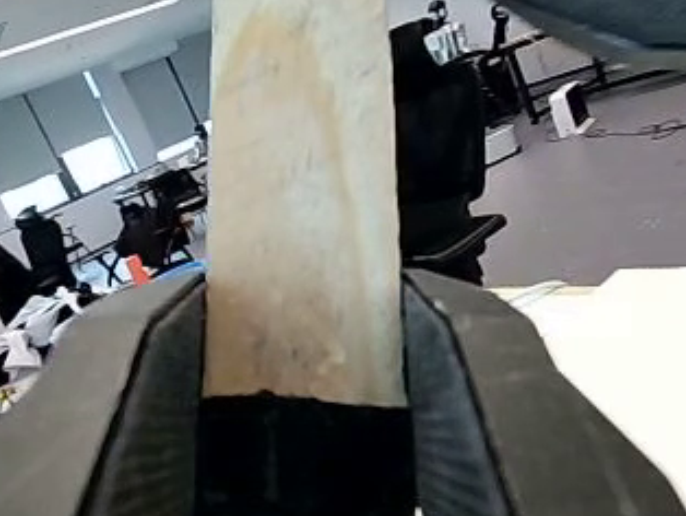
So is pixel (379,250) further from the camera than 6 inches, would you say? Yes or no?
No.

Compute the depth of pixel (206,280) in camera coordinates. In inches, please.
Roughly 4 inches.

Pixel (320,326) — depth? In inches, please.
Roughly 4 inches.

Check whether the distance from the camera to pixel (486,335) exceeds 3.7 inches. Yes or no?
No.

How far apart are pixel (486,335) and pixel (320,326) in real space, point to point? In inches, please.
Roughly 1 inch.

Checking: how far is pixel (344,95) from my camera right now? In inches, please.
Roughly 4 inches.

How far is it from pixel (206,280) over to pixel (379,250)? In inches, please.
Roughly 1 inch.

